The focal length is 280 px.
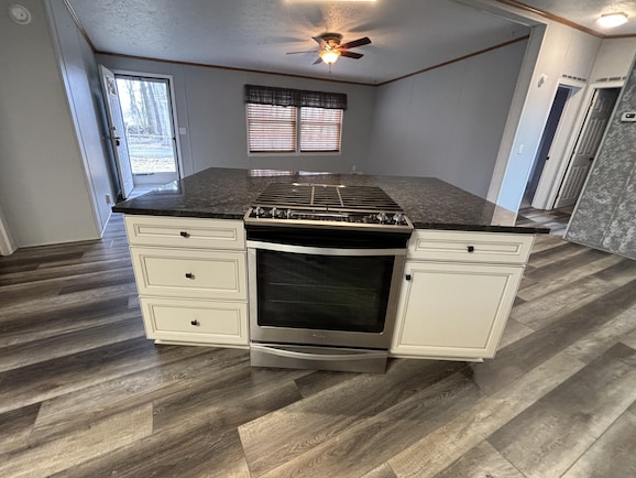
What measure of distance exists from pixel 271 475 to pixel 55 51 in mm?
3558

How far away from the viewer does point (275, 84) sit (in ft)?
18.4

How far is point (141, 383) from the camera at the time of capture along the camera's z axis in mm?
1423

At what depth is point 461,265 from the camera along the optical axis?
1.41 m

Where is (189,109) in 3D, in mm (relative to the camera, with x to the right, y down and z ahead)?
(-2440, -2457, 5043)

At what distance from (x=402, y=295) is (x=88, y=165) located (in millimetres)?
3408

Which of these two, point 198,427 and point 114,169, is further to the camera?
point 114,169

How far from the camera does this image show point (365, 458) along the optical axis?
1.19 m

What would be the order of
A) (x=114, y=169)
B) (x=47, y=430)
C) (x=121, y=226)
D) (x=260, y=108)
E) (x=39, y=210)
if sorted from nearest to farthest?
(x=47, y=430) → (x=39, y=210) → (x=121, y=226) → (x=114, y=169) → (x=260, y=108)

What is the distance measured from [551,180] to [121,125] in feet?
23.5

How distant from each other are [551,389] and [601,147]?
121 inches

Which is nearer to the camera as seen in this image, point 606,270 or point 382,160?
point 606,270

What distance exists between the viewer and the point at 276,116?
5930 millimetres

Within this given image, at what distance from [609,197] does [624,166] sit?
34 centimetres

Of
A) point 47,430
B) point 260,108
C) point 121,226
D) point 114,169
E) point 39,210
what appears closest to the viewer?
point 47,430

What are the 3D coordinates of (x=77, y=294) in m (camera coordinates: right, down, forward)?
(-1.85, 0.42, 2.05)

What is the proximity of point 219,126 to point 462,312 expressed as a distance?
5.46m

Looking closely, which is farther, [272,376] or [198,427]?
[272,376]

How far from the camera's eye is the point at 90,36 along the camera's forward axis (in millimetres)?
3568

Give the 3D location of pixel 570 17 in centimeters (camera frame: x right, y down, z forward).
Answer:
(269, -238, 300)

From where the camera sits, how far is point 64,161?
2591mm

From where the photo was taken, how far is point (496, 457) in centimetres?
124

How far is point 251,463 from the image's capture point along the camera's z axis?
1.14 meters
